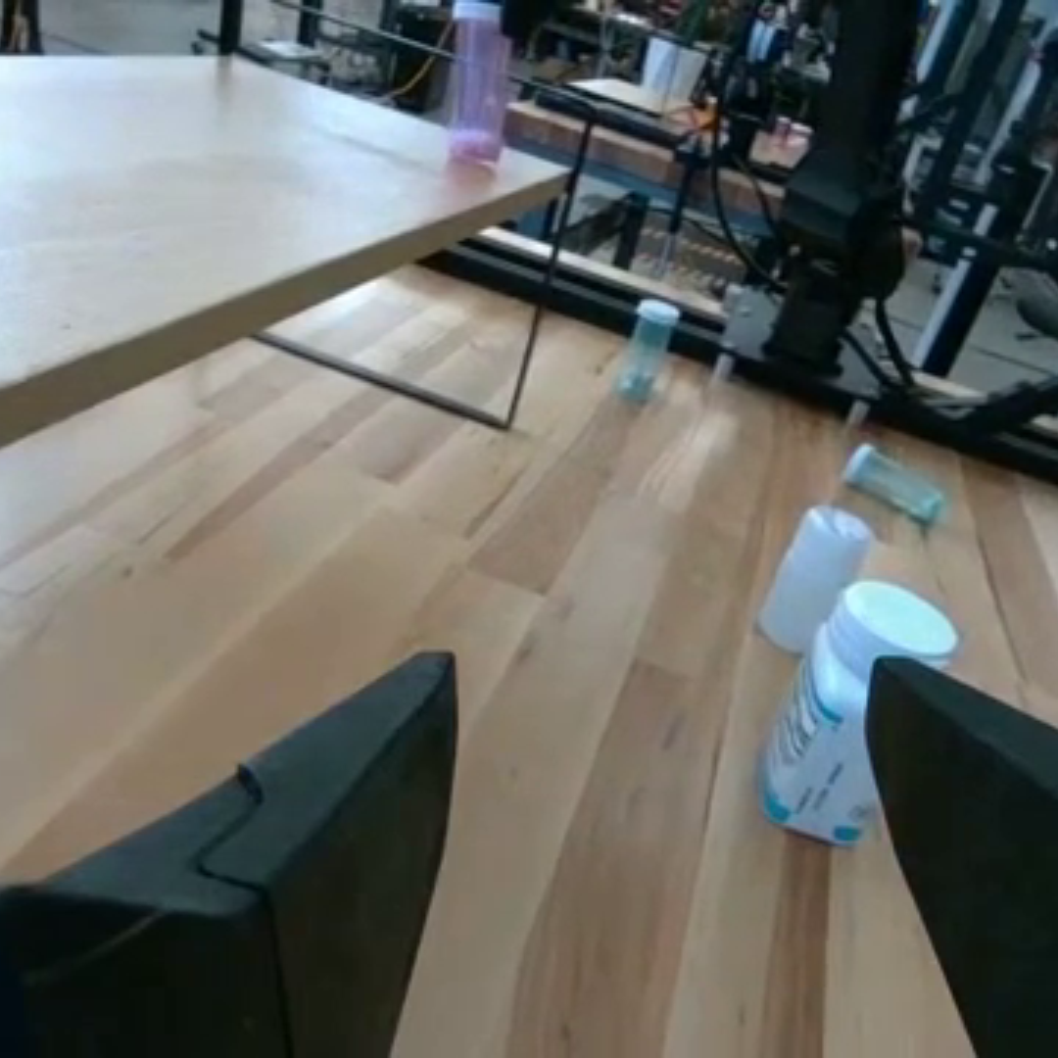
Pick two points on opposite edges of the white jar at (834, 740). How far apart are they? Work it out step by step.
Physical size: about 9.0 cm
Edge pixels: (790, 826), (910, 593)
Apparent size = sqrt((910 - 790)^2 + (826 - 593)^2) = 262 px
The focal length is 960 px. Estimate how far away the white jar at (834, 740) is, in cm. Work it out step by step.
Depth = focal length * physical size / apparent size = 960 * 9.0 / 262 = 33.0 cm
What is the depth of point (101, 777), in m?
0.28
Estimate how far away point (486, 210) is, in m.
0.36
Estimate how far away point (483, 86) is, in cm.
40.5
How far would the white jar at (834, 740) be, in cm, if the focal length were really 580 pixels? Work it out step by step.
Depth = focal length * physical size / apparent size = 580 * 9.0 / 262 = 19.9 cm
